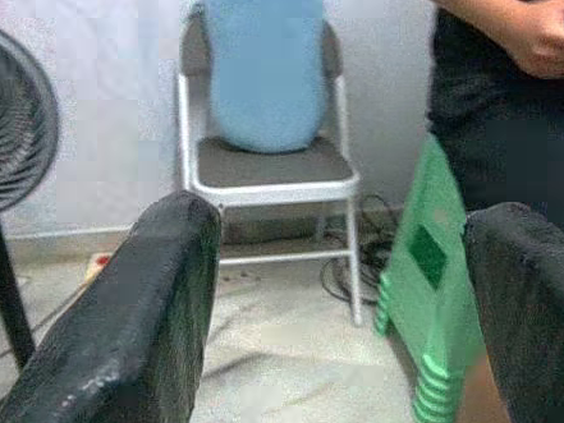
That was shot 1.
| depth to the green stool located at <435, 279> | 91.9 cm |
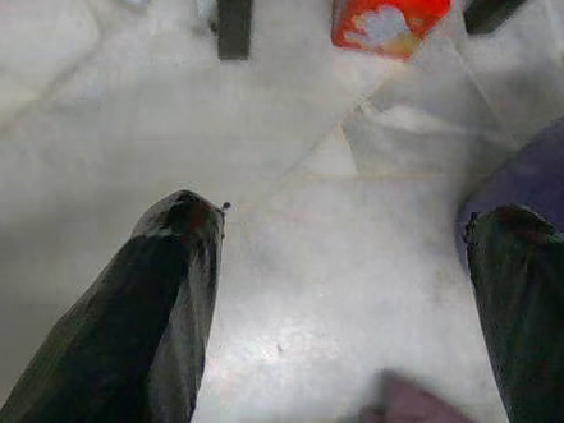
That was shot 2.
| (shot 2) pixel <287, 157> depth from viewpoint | 65.8 cm |
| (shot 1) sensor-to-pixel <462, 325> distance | 87.4 cm |
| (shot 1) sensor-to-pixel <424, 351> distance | 95.8 cm |
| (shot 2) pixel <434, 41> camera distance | 69.5 cm |
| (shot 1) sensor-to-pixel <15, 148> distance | 67.4 cm |
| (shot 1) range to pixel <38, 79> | 65.0 cm |
